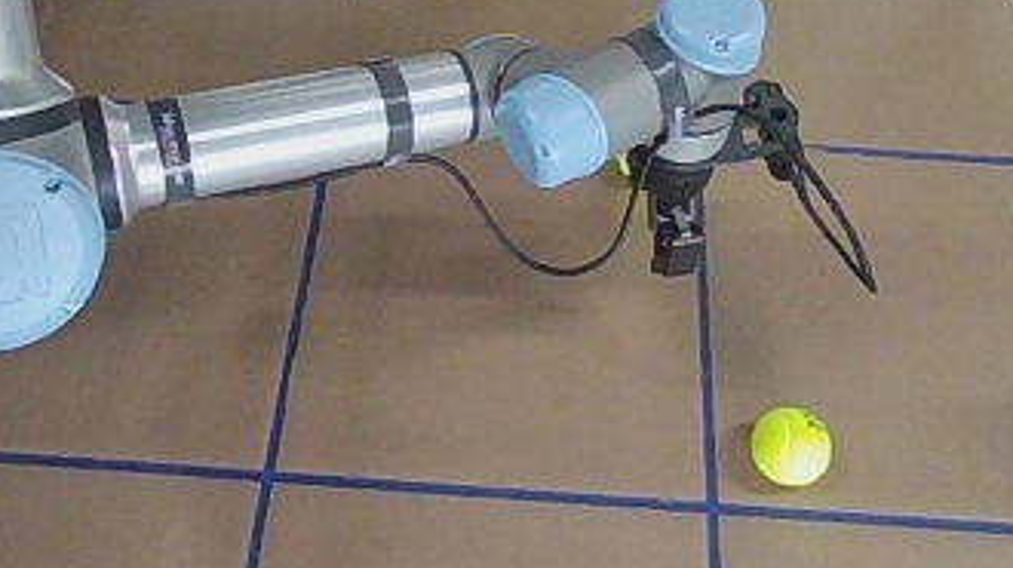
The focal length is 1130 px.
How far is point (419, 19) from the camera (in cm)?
133.8
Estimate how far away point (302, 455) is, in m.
1.031
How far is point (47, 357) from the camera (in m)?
1.089
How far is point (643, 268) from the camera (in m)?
1.148
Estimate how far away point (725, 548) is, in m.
0.984
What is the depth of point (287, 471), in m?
1.024
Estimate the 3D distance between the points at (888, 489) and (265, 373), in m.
0.581
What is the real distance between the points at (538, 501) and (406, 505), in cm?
11.7
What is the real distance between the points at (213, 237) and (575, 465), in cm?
43.2
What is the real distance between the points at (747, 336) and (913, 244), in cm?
21.3
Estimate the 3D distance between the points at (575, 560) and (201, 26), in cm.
73.9
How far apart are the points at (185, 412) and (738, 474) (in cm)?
51.1
